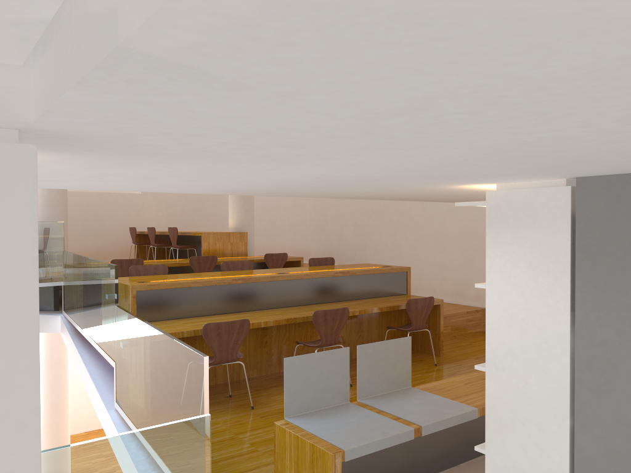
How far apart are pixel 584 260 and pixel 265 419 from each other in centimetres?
273

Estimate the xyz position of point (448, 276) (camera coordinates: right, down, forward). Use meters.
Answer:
(1.85, 0.55, 7.61)

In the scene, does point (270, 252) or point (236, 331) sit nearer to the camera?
point (236, 331)

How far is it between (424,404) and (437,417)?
217 millimetres

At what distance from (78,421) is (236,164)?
1085cm

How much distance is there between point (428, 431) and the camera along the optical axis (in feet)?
9.46

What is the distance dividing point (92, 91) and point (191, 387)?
2329 millimetres

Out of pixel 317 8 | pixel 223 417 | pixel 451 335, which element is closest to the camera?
pixel 317 8

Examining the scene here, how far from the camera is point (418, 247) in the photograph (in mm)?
8051

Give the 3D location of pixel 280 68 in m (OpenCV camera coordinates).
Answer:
(-0.04, -0.17, 0.56)

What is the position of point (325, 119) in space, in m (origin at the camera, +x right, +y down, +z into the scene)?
(0.02, -0.18, 0.83)

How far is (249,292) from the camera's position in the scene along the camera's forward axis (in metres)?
5.03

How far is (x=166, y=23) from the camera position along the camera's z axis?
44 centimetres

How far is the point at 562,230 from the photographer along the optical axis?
6.20 ft

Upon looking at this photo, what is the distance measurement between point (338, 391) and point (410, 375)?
1.96 feet

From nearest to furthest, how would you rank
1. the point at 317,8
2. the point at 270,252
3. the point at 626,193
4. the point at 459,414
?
the point at 317,8 < the point at 626,193 < the point at 459,414 < the point at 270,252

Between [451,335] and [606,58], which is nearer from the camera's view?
[606,58]

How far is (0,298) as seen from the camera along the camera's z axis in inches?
34.1

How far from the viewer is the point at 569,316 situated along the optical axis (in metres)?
1.88

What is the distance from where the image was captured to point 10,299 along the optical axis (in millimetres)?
875

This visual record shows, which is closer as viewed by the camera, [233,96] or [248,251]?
[233,96]

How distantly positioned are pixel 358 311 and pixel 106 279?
224 cm

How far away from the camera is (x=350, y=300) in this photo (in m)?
5.74
